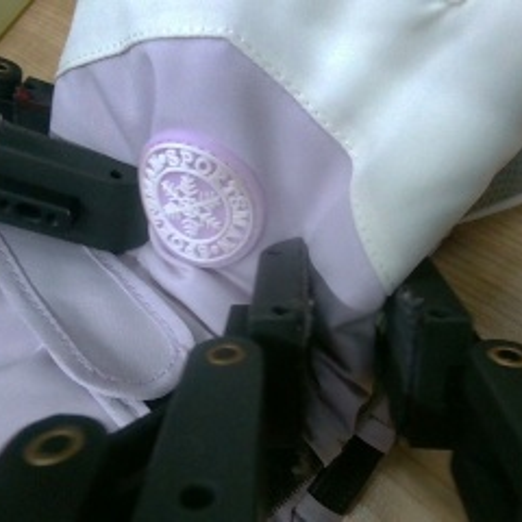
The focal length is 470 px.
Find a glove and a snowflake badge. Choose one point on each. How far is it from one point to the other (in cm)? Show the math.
Glove: pixel (320, 122), depth ≈ 8.4 cm
Snowflake badge: pixel (199, 192), depth ≈ 9.2 cm
Offset across the image ≈ 2.6 cm
Depth offset = 9.2 − 8.4 = 0.8 cm
Straight-line distance = √(offset across the image² + depth offset²) = √(2.6² + 0.8²) = 2.7 cm
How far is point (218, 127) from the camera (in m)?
0.086
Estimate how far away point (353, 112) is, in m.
0.081
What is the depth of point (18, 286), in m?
0.101
